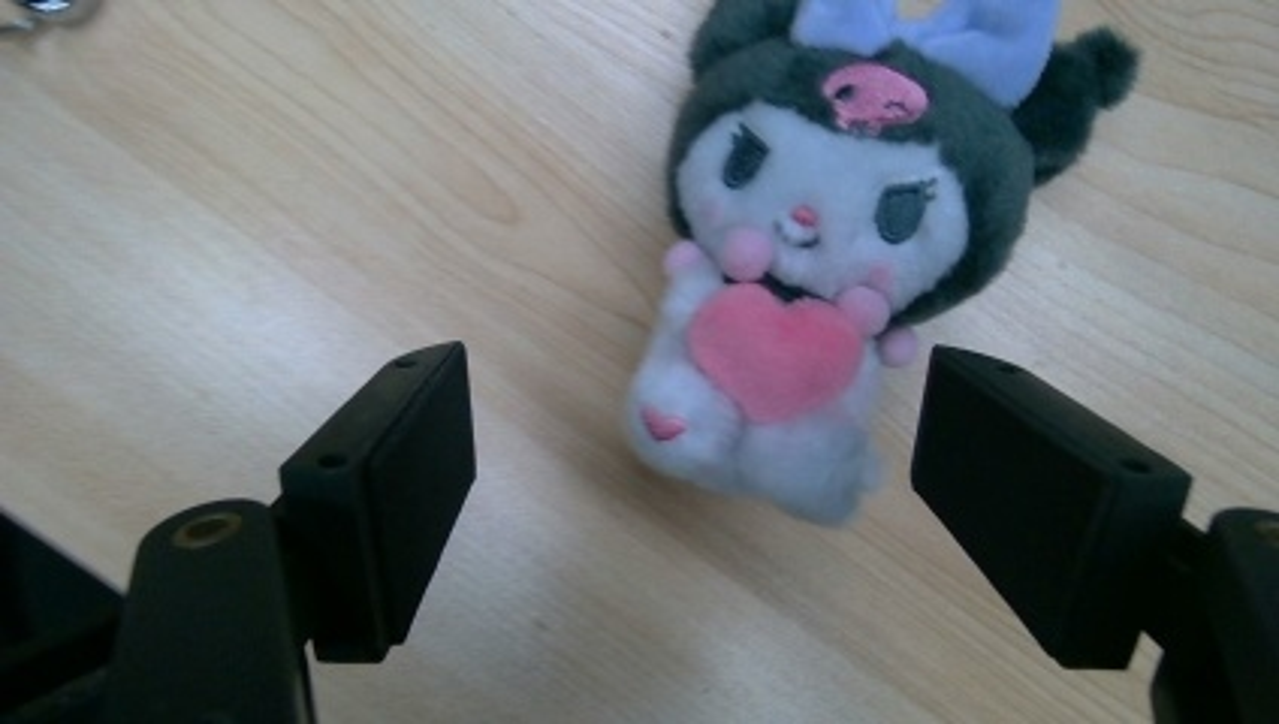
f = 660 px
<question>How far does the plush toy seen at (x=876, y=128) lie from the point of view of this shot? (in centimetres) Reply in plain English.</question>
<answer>Relative to the camera, the plush toy seen at (x=876, y=128) sits at a depth of 12.2 centimetres.</answer>
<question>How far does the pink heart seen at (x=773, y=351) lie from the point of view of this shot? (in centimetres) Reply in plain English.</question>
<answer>Relative to the camera, the pink heart seen at (x=773, y=351) sits at a depth of 11.8 centimetres.</answer>
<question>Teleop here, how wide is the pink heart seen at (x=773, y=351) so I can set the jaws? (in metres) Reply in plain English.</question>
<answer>The breadth of the pink heart seen at (x=773, y=351) is about 0.028 metres.</answer>
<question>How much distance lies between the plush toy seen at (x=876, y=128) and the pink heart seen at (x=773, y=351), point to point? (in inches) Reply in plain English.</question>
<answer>The actual distance between the plush toy seen at (x=876, y=128) and the pink heart seen at (x=773, y=351) is close to 1.8 inches.</answer>
